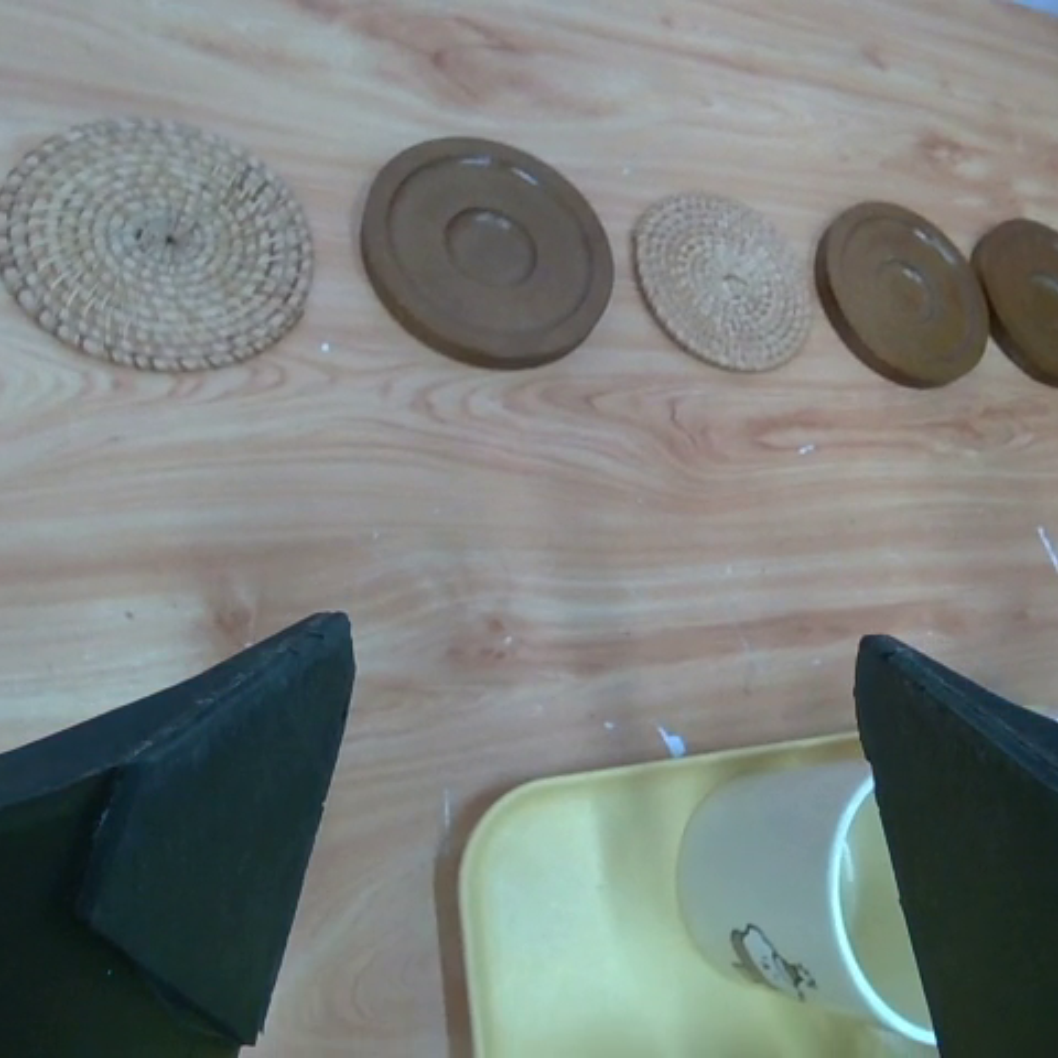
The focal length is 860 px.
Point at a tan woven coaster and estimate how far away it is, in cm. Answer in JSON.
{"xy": [153, 243], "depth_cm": 31.7}
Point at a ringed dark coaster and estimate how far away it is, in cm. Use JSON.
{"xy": [1054, 309], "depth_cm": 51.1}
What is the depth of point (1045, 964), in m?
0.083
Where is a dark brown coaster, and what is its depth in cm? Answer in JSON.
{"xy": [486, 252], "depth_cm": 36.9}
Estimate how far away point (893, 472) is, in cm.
43.1
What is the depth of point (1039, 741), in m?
0.094
